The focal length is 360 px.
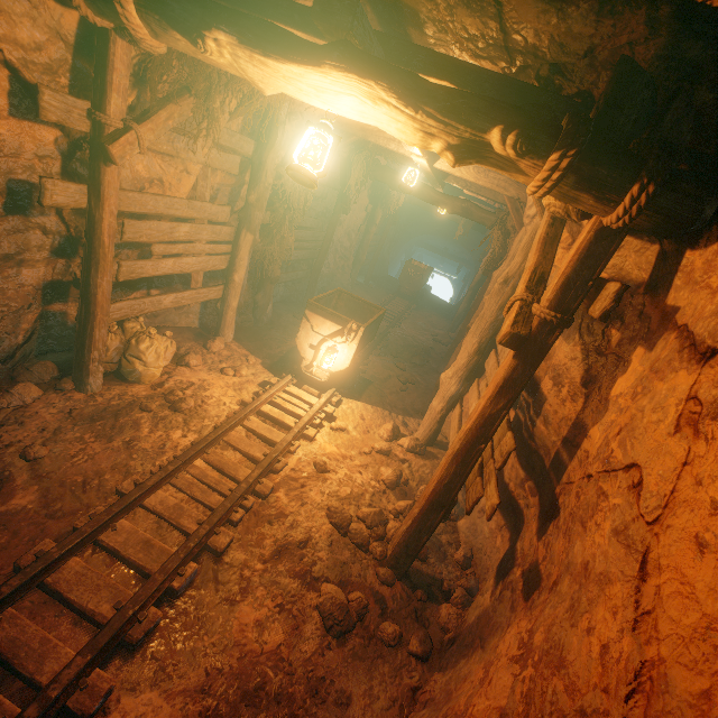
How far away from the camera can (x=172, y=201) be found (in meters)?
4.46

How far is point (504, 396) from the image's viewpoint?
2814 mm

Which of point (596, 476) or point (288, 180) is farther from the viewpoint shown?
point (288, 180)

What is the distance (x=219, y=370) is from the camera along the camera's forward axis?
5.94 metres

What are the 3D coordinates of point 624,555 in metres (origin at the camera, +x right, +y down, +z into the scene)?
(1.25, 0.93, 1.70)

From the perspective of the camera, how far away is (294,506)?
13.0 feet

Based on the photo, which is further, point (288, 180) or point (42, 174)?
point (288, 180)

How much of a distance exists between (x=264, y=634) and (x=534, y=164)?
3.85 meters

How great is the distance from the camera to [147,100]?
362 cm

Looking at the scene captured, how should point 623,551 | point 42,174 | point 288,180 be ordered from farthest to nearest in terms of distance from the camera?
1. point 288,180
2. point 42,174
3. point 623,551

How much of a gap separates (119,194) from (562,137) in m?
4.12

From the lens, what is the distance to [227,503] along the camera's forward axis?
3.54m

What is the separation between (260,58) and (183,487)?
368 cm

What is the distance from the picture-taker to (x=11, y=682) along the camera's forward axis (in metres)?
2.16

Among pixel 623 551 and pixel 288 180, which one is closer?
pixel 623 551

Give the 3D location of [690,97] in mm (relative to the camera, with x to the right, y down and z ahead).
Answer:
(1834, -1449, 1986)

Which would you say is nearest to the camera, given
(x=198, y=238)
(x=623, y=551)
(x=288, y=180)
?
(x=623, y=551)

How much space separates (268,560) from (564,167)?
12.6 ft

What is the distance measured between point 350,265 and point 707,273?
38.1 ft

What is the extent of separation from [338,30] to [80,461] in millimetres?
4239

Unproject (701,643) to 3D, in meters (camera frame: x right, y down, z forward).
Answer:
(1.10, 0.91, 1.15)

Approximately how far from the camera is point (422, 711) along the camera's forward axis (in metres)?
2.49

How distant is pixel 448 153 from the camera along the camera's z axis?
2.24 metres
